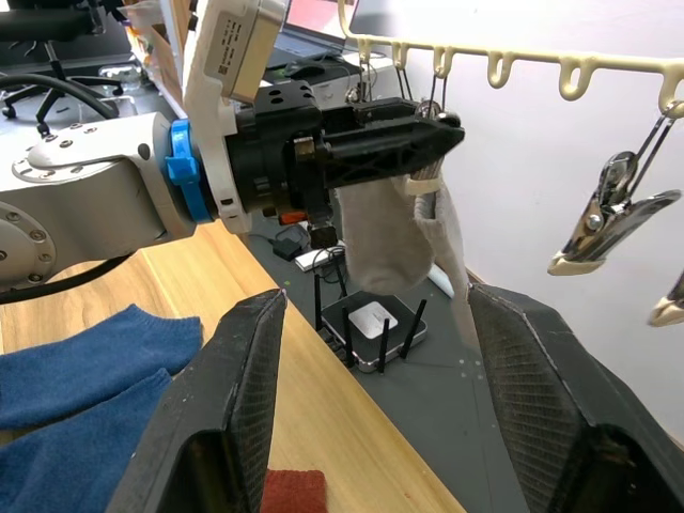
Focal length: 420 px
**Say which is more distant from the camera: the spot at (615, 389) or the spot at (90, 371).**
spot at (90, 371)

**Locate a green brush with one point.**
No green brush in this image

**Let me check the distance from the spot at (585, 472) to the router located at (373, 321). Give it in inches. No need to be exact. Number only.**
43

